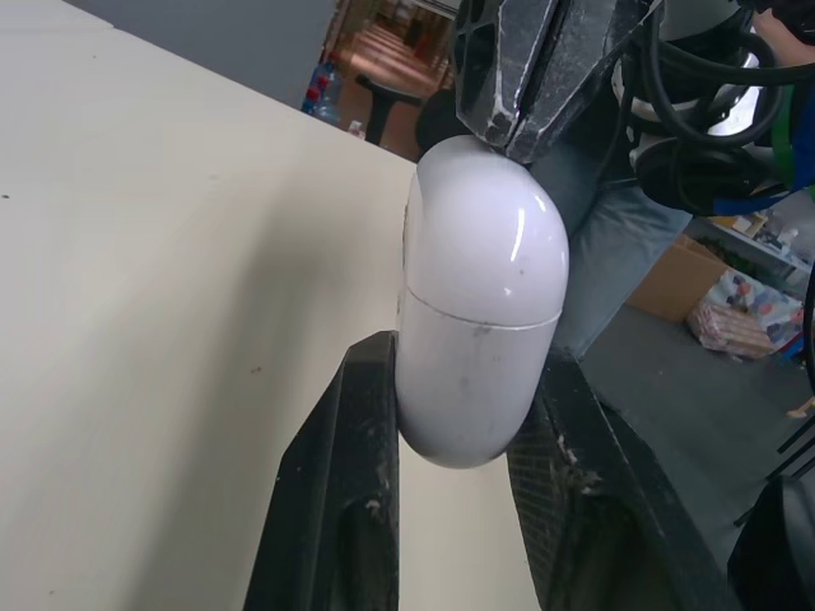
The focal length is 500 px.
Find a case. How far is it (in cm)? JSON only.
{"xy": [484, 336], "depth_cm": 6.1}
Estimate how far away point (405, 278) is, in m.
0.067
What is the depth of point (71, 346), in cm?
17.3
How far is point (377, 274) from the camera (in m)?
0.309
